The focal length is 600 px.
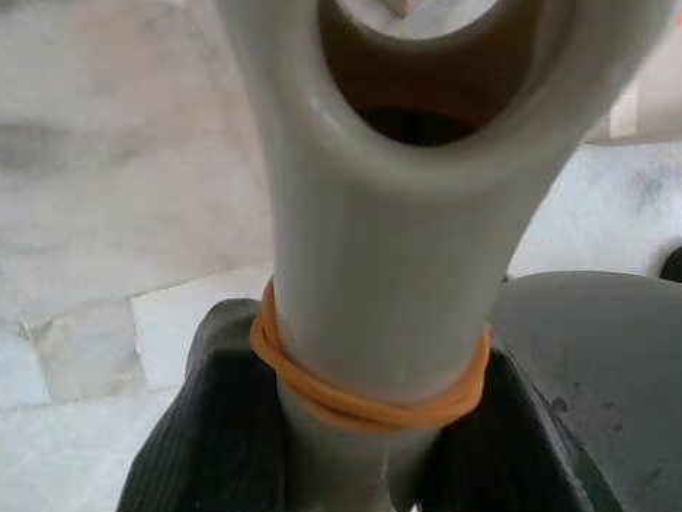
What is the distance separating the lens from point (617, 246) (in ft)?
2.009

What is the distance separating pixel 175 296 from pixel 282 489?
2.078 ft

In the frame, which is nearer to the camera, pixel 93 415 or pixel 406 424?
pixel 406 424

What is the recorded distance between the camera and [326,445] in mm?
64

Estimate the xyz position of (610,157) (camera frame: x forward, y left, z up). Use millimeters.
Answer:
(611, -267, 97)

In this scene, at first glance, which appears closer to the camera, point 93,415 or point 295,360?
point 295,360

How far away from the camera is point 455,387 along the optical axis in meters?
0.063

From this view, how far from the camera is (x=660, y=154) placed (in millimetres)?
608

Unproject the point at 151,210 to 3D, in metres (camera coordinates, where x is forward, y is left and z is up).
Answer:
(0.658, 0.213, 0.052)

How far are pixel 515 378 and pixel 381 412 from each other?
0.019m

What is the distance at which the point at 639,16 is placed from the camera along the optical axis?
0.179 feet

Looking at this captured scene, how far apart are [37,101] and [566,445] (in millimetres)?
737

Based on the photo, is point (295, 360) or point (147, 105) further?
point (147, 105)

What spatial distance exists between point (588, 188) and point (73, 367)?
23.85 inches

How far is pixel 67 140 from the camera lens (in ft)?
2.181

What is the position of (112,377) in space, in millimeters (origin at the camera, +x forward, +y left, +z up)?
(678, 270, -144)

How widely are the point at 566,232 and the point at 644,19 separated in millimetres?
595

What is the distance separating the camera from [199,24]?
63.8 cm

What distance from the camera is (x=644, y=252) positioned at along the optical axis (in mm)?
611

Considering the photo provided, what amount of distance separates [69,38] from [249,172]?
0.851 feet

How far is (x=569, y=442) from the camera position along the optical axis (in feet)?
0.208
